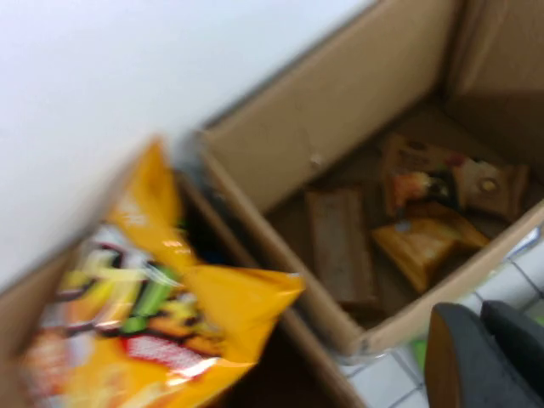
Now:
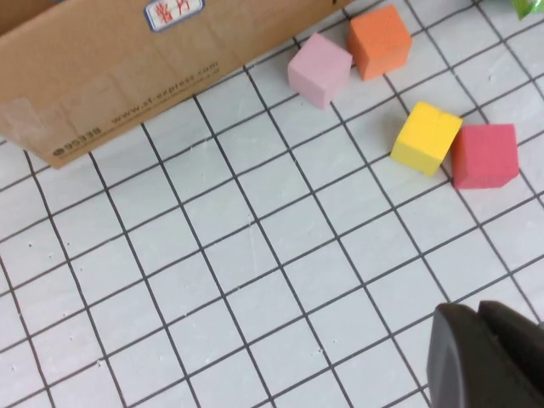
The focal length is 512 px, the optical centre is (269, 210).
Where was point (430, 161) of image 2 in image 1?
out of view
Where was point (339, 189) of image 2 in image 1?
out of view
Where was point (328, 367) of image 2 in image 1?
out of view
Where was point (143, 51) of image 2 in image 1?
out of view
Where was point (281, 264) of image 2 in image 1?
out of view
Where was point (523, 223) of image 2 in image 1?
out of view
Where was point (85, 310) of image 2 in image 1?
out of view
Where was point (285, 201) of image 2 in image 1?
out of view
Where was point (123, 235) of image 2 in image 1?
out of view
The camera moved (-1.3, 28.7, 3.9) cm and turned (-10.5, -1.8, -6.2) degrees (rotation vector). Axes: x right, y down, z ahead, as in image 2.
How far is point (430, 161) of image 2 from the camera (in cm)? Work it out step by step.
Same point in image 1: out of view, so can't triangulate
Depth by eye: about 37.7 cm
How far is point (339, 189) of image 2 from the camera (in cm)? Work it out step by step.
Same point in image 1: out of view, so can't triangulate
Depth by eye: about 40.2 cm
